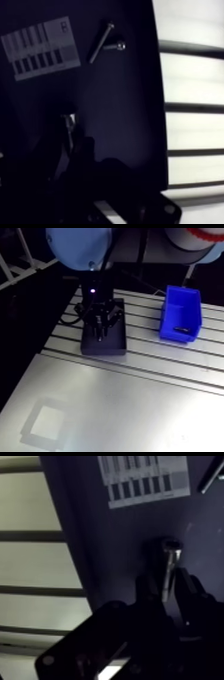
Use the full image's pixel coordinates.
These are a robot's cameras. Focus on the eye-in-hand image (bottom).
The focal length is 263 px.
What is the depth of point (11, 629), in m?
0.230
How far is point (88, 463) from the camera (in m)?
0.142
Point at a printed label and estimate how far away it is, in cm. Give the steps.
Location: (143, 473)
Edges: (102, 480), (187, 465)
Size in the image = sqrt((187 - 102)^2 + (480 - 465)^2) = 86 px
Real size ≈ 5.1 cm
Depth = focal length * real size / size in the image = 263 * 5.1 / 86 = 15.6 cm
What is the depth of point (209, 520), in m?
0.164
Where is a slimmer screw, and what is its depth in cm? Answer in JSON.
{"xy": [216, 469], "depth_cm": 14.2}
